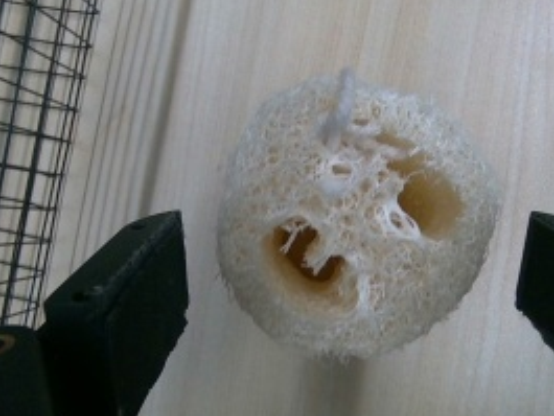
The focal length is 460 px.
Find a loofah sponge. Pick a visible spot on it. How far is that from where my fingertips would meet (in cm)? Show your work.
Where the fingertips would meet: at (352, 239), depth ≈ 11.4 cm
Loofah sponge: at (356, 214), depth ≈ 9.7 cm
Ahead = object depth - fingertip depth = 9.7 - 11.4 = -1.7 cm
Right of the fingertips ≈ -0.1 cm
Down from the fingertips ≈ -0.6 cm
Straight-line distance = √(ahead² + right² + down²) = √((-1.7)² + (-0.1)² + (-0.6)²) = 1.8 cm
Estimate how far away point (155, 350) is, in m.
0.083
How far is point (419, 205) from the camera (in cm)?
10.0
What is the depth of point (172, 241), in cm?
9.2
